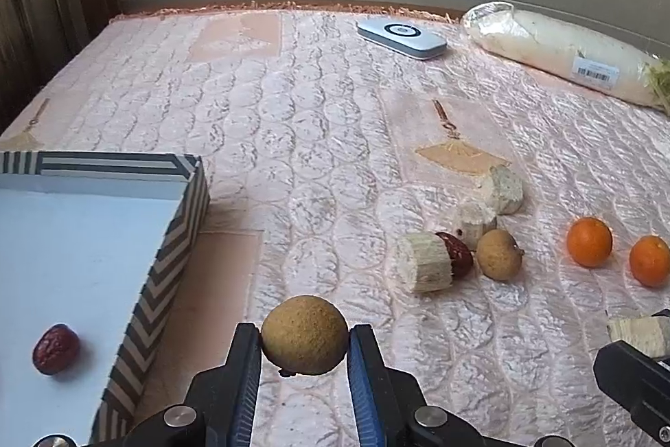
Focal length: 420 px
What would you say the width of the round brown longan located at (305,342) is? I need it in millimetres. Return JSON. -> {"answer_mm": 24}
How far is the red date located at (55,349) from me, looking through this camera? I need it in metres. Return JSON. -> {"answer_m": 0.172}
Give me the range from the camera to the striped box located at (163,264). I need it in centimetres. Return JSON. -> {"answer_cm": 19.4}
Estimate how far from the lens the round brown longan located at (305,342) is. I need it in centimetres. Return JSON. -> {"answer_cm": 11.1}
